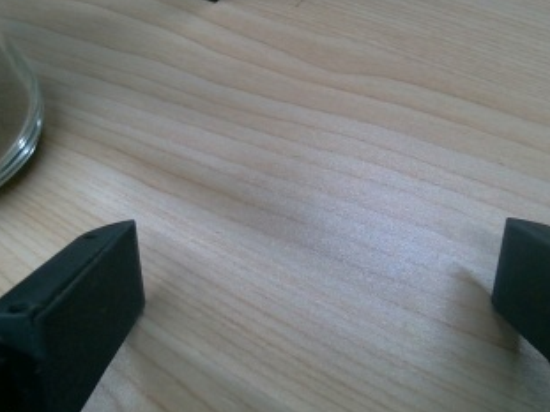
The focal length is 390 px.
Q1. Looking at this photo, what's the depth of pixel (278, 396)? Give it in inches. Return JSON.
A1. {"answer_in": 3.4}

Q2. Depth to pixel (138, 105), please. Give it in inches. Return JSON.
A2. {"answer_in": 5.1}

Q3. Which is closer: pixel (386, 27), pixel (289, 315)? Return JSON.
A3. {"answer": "pixel (289, 315)"}

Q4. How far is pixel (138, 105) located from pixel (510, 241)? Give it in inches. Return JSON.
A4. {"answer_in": 4.5}

